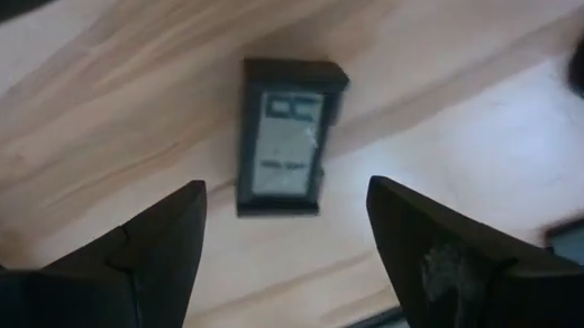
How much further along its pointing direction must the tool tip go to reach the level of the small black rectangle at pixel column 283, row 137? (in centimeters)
2.6 centimeters
